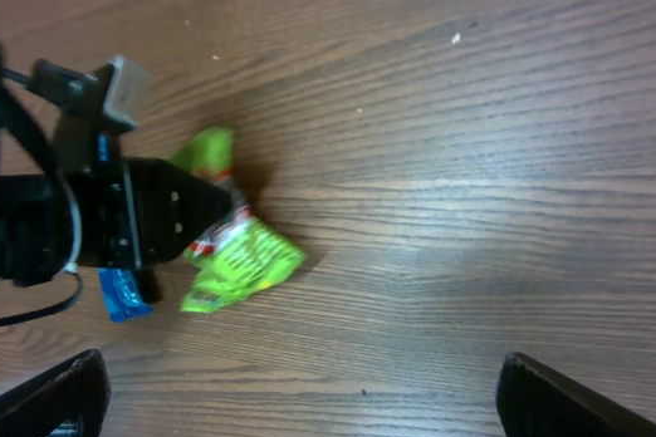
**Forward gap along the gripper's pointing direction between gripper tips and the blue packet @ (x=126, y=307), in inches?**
10.5 inches

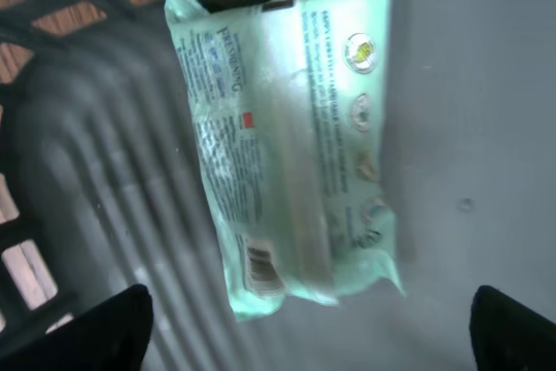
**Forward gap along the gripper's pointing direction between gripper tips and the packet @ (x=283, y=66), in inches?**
1.6 inches

